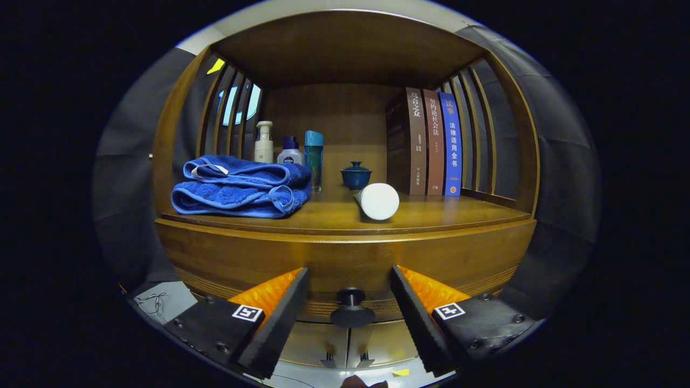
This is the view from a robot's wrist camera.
Verify: width of the white cylinder > 20 millimetres? Return a boolean. true
Camera distance of the countertop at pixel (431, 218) in mm? 172 millimetres
